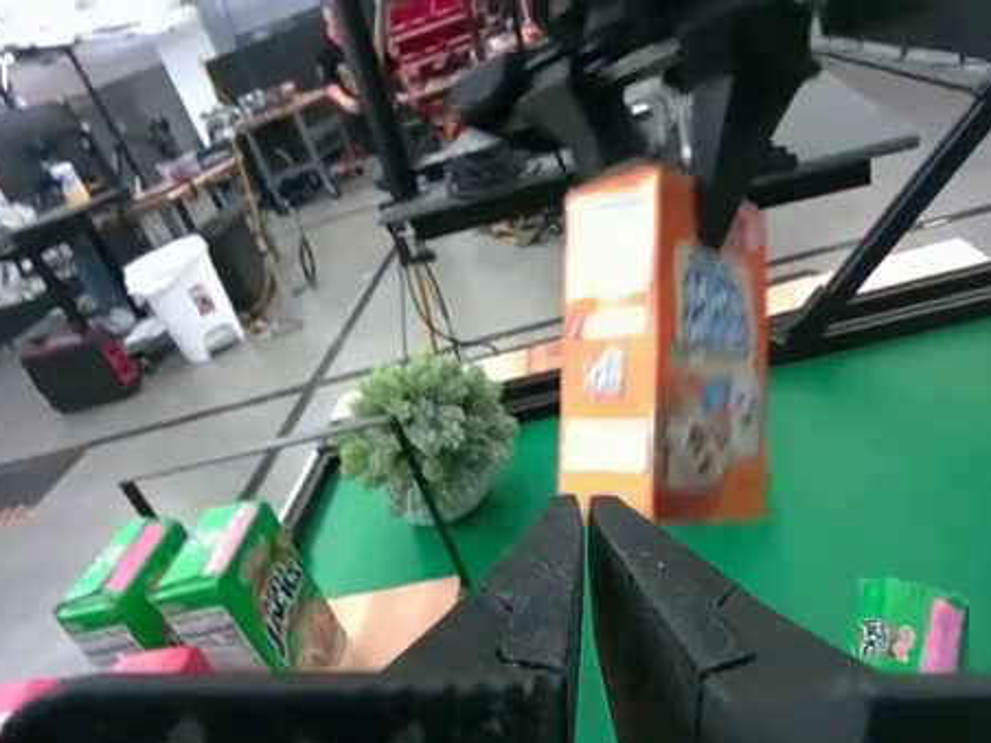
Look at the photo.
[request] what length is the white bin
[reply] 626 millimetres.
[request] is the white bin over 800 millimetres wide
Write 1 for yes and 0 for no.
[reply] 0
